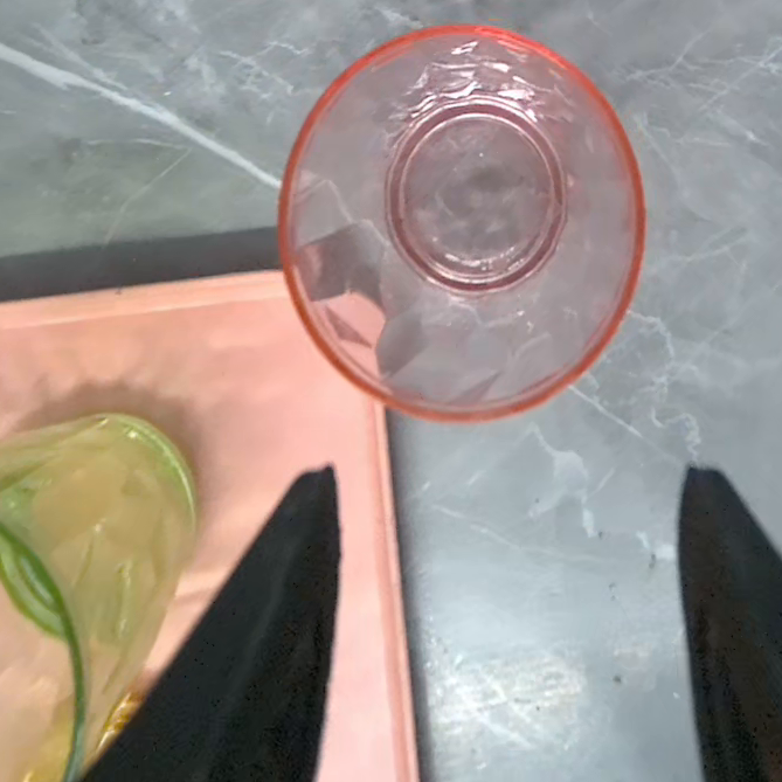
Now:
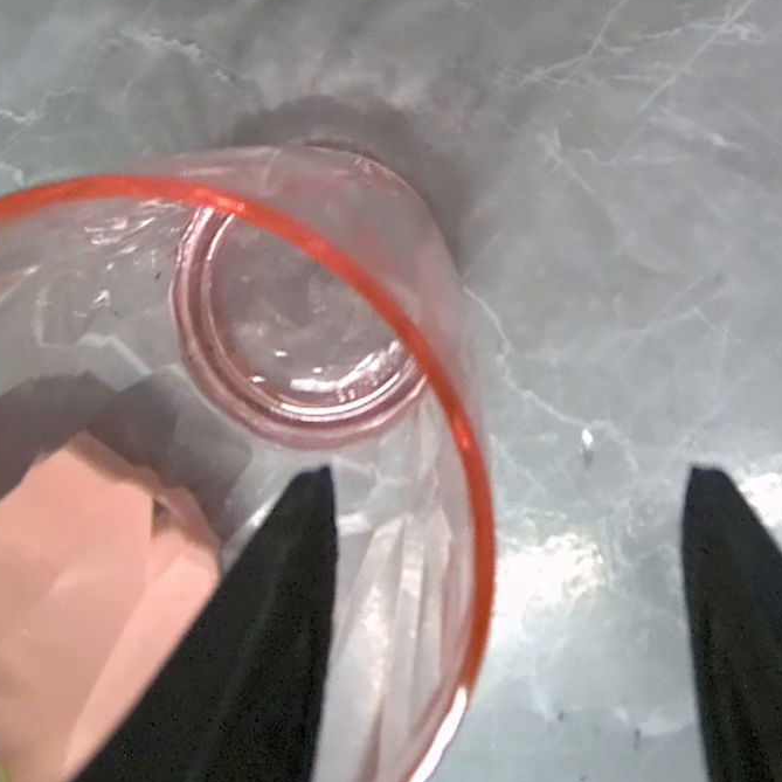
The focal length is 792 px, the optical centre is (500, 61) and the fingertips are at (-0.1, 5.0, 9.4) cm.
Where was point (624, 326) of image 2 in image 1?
[676, 253]
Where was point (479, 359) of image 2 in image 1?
[577, 261]
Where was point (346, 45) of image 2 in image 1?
[517, 36]
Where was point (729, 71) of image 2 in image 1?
[762, 92]
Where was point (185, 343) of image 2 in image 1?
[385, 215]
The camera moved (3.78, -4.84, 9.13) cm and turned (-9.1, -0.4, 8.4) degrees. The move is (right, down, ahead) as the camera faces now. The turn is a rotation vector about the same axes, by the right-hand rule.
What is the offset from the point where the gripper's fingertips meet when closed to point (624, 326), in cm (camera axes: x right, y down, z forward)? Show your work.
Same point in image 1: (676, 253)
Lens distortion: small
With the camera's turn undone = (676, 253) rotated by (9.1, 0.4, -8.4) degrees = (694, 97)
Disparity in y = 97 - 326 = -229 px
Pixels from centre = 97 - 61 = 36 px
Depth = (focal length · move down - pixels from centre · move ahead) / disparity = (792 · (-4.84) - 36 · 9.13) / (-229) = (-3833.28 - 328.68) / (-229) = -4161.96 / (-229) = 18.2 cm
Right of the camera ≈ 2.8 cm
Down from the camera ≈ 5.7 cm
From the fingertips = (right, down, depth) - fingertips = (2.8, 5.7, 18.2) - (-0.1, 5.0, 9.4) = (2.9, 0.7, 8.8) cm
Would the fingertips close on that exact spot? no
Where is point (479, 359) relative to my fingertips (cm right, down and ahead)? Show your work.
Same point in image 1: (577, 261)
Lens distortion: small
With the camera's turn undone = (577, 261) rotated by (9.1, 0.4, -8.4) degrees = (599, 119)
Disparity in y = 119 - 359 = -240 px
Pixels from centre = 119 - 61 = 58 px
Depth = (focal length · move down - pixels from centre · move ahead) / disparity = (792 · (-4.84) - 58 · 9.13) / (-240) = (-3833.28 - 529.54) / (-240) = -4362.82 / (-240) = 18.2 cm
Right of the camera ≈ -0.5 cm
Down from the camera ≈ 6.4 cm
From the fingertips = (right, down, depth) - fingertips = (-0.5, 6.4, 18.2) - (-0.1, 5.0, 9.4) = (-0.4, 1.4, 8.8) cm
Would the fingertips close on that exact spot? no
